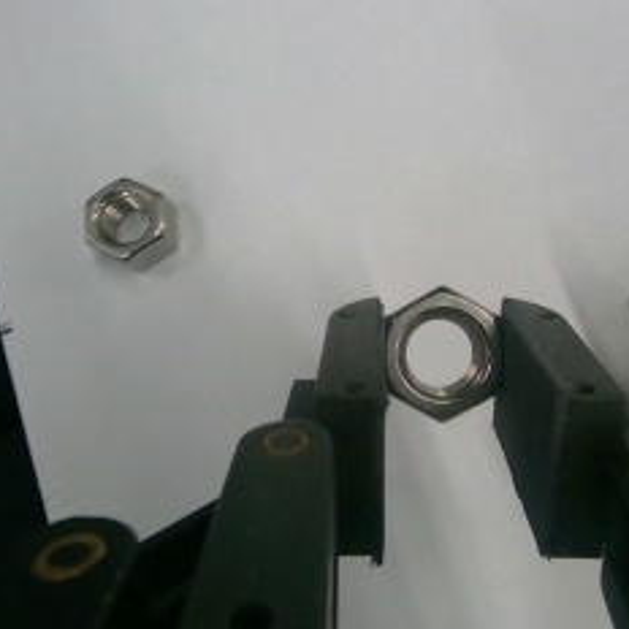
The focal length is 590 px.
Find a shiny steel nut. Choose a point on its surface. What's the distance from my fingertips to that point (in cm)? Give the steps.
Where the fingertips would meet: at (433, 359), depth: about 11.2 cm
Shiny steel nut: at (131, 215), depth: about 16.4 cm
Ahead = object depth - fingertip depth = 16.4 - 11.2 = 5.2 cm
Right of the fingertips: about -8.0 cm
Down from the fingertips: about -3.7 cm
Total distance = sqrt(ahead^2 + right^2 + down^2) = sqrt(5.2^2 + (-8.0)^2 + (-3.7)^2) = 10.2 cm
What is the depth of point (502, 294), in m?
0.165
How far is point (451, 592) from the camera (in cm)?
15.1
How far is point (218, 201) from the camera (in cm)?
16.7
